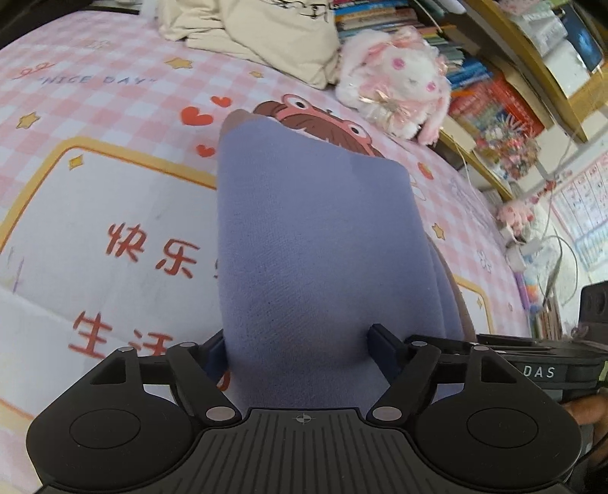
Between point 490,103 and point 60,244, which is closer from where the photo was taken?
point 60,244

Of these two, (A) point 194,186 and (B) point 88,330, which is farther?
(A) point 194,186

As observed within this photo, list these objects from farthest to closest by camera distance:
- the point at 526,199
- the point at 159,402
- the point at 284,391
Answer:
1. the point at 526,199
2. the point at 284,391
3. the point at 159,402

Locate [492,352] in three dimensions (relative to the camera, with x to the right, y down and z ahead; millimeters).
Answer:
(69, 33, 84)

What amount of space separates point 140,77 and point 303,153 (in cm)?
23.2

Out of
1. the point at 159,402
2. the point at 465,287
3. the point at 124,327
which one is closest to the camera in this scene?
the point at 159,402

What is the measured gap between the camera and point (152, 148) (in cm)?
19.6

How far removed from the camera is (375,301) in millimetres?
156

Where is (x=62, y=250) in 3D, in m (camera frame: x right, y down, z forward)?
(-0.151, -0.007, 0.129)

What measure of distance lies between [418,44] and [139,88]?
37.4cm

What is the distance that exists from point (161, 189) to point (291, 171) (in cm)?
9.9

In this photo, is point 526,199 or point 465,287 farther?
point 526,199

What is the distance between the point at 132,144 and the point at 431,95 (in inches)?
16.25

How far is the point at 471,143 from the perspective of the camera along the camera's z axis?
518mm

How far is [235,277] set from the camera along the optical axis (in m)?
0.127

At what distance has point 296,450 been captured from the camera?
0.048 metres

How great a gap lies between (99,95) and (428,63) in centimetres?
42.9

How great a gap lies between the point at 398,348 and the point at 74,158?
9.90 inches

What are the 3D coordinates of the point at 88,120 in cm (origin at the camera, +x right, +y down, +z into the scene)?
(-19.3, -12.6, 17.4)

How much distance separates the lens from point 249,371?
0.111m

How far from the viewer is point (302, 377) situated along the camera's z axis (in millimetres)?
117

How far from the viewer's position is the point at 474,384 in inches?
2.57

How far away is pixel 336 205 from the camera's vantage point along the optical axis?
0.171 metres
